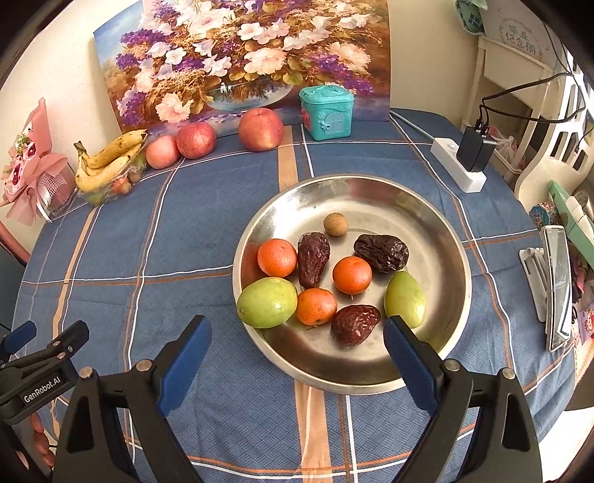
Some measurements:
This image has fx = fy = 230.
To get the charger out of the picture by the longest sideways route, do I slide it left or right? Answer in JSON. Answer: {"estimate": "left"}
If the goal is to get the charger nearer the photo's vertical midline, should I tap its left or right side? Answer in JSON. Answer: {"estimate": "right"}
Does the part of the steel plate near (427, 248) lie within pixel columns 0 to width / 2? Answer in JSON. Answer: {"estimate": "no"}
